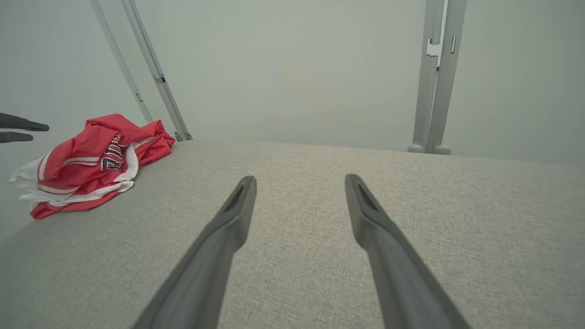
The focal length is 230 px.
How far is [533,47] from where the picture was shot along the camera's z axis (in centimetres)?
42.5

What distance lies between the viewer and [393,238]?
74mm

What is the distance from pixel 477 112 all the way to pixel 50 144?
1.19m

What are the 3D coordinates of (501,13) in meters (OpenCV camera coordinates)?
(0.417, -0.300, 0.424)

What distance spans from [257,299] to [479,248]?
0.20 metres

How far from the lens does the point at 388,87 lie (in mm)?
584

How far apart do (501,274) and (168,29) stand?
1.07 meters

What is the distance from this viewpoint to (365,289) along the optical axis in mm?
179

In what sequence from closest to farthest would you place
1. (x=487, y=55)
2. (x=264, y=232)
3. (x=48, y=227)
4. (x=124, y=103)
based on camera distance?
(x=264, y=232) → (x=48, y=227) → (x=487, y=55) → (x=124, y=103)

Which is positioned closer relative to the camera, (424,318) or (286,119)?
(424,318)

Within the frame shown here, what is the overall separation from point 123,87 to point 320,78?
747 mm

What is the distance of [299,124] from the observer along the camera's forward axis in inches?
30.16

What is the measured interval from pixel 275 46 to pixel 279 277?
649 millimetres

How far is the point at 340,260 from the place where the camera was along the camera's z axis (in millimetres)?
204

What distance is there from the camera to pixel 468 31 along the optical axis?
46.3 centimetres

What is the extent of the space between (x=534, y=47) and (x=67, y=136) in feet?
4.09

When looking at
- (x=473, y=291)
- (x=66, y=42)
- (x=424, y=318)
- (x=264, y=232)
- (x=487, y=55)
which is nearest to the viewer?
(x=424, y=318)

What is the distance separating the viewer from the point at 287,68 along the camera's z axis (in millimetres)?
683

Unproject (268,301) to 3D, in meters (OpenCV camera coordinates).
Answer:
(-0.019, 0.114, 0.185)

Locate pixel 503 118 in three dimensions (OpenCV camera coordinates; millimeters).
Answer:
(491, -106, 508)

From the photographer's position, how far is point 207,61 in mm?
809

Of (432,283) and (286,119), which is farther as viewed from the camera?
(286,119)

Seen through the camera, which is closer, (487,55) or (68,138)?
(487,55)
